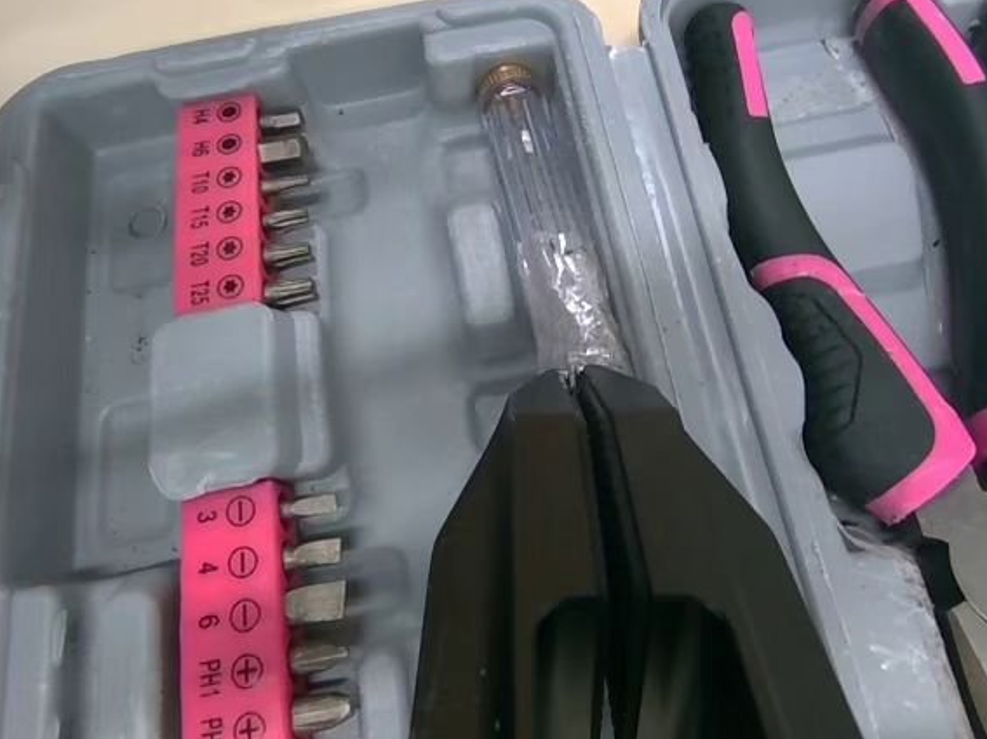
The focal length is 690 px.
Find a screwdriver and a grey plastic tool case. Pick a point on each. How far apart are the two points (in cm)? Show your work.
Screwdriver: pixel (888, 444), depth ~ 10.0 cm
Grey plastic tool case: pixel (60, 524), depth ~ 11.3 cm
Offset across the image ~ 13.2 cm
Depth offset = 11.3 - 10.0 = 1.3 cm
Distance = sqrt(offset across the image**2 + depth offset**2) = sqrt(13.2**2 + 1.3**2) = 13.3 cm
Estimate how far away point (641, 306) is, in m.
0.111
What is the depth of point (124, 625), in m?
0.104
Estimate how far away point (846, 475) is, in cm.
10.1
